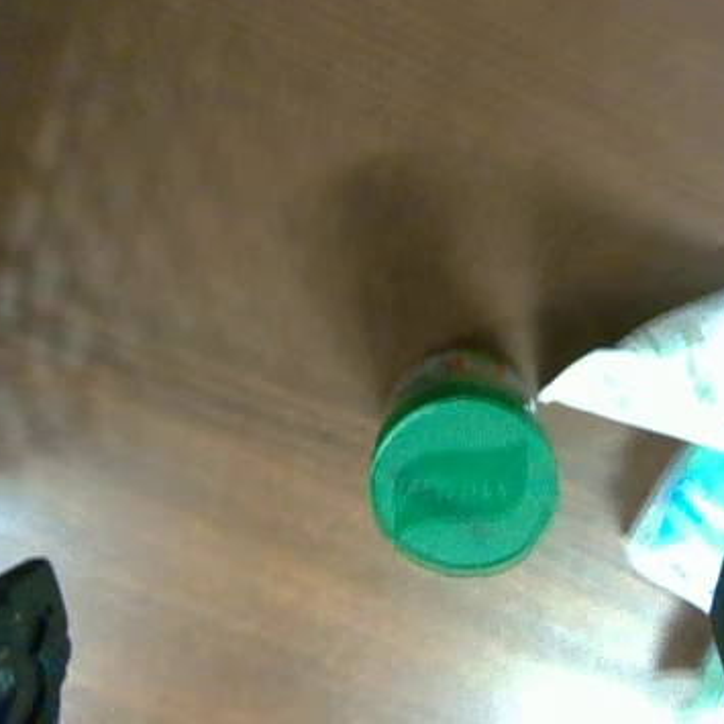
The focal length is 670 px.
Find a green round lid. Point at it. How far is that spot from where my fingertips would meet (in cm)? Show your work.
Where the fingertips would meet: at (388, 593), depth ≈ 9.5 cm
Green round lid: at (466, 472), depth ≈ 22.7 cm
Ahead = object depth − fingertip depth = 22.7 − 9.5 = 13.2 cm
Right of the fingertips ≈ 2.5 cm
Down from the fingertips ≈ 0.5 cm
Straight-line distance = √(ahead² + right² + down²) = √(13.2² + 2.5² + 0.5²) = 13.4 cm
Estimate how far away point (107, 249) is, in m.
0.309
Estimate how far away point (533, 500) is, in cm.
22.8
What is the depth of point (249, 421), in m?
0.321
